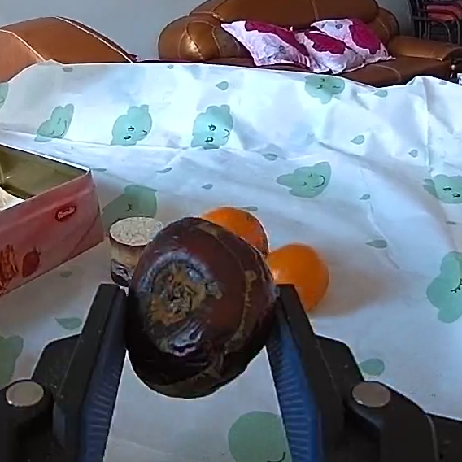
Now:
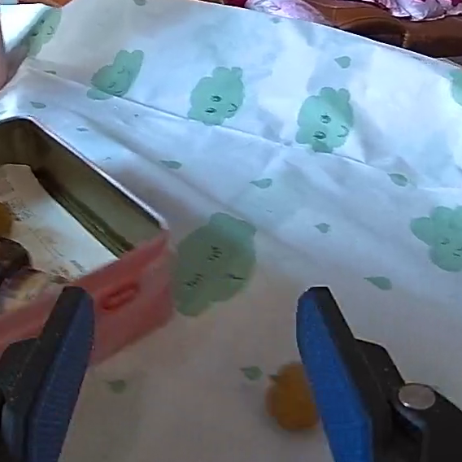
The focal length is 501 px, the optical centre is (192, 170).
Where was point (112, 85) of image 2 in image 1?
[52, 132]
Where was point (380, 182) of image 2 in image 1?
[254, 160]
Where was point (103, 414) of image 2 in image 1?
[57, 287]
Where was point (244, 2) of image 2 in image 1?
hidden
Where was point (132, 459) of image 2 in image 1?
[77, 305]
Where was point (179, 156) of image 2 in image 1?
[103, 165]
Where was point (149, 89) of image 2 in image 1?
[80, 130]
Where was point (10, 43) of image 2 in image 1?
out of view
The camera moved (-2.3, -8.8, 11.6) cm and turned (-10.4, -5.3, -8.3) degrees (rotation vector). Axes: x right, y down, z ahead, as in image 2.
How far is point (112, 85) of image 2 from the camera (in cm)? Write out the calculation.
In image 1: (52, 132)
Lens distortion: too large to triangulate
Depth ≈ 43.6 cm
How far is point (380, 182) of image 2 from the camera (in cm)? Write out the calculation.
In image 1: (254, 160)
Lens distortion: too large to triangulate
Depth ≈ 32.5 cm
